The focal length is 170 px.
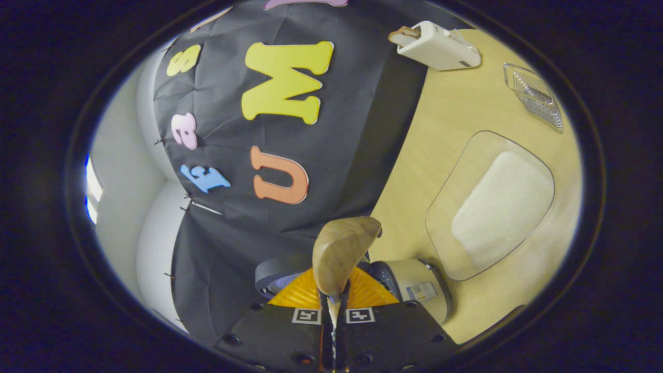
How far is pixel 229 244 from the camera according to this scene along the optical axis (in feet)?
3.155

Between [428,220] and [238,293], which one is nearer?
[428,220]

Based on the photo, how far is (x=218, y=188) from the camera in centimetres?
80.3

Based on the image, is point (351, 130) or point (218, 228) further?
point (218, 228)

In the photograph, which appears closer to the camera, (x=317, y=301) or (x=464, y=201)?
(x=317, y=301)

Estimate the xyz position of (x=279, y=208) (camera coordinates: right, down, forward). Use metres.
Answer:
(-0.262, 0.035, 0.876)

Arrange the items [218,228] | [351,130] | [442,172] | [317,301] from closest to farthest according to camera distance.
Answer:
[317,301] → [442,172] → [351,130] → [218,228]

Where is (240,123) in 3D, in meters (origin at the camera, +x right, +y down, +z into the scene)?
(-0.343, -0.348, 0.526)

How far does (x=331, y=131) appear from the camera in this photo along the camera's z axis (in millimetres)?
557

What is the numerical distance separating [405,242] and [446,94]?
0.551m

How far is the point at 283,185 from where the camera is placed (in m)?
0.767

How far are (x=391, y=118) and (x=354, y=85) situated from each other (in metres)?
0.188

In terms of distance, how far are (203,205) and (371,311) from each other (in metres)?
1.211

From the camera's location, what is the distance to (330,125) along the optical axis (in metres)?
0.539

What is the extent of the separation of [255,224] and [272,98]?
2.588 ft

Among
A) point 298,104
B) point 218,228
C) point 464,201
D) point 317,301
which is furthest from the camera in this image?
point 218,228

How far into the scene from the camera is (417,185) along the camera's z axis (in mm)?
484

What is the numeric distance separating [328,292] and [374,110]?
59.2cm

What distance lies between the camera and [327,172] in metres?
0.696

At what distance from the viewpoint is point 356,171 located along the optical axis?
0.687 meters

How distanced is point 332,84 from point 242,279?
117.3 centimetres

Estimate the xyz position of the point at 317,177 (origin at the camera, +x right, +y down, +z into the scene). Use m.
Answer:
(-0.050, -0.122, 0.719)

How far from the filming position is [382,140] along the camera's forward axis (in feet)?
1.893
